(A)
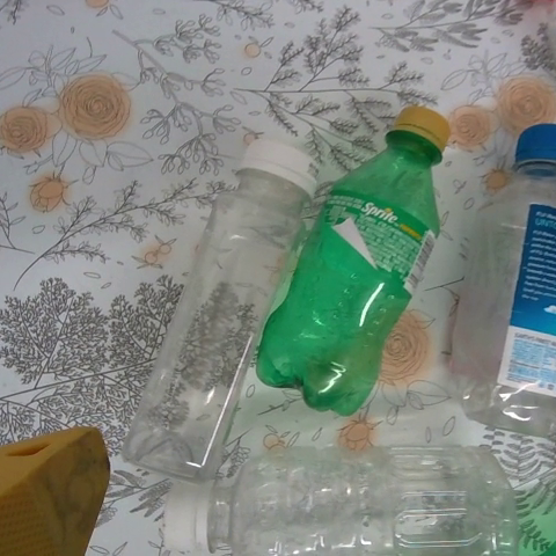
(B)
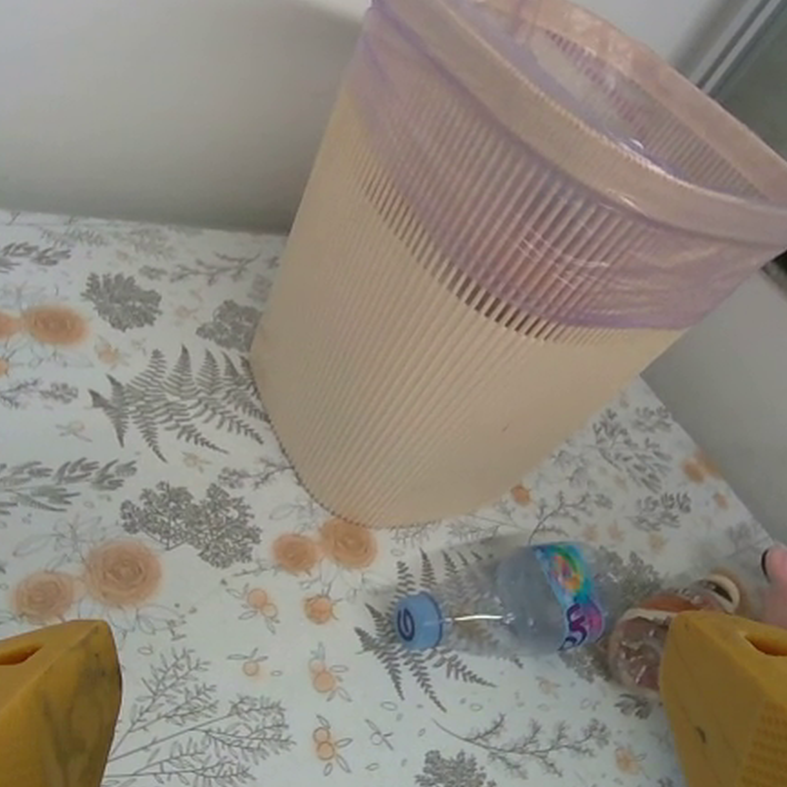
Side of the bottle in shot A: right.
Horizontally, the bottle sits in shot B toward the right.
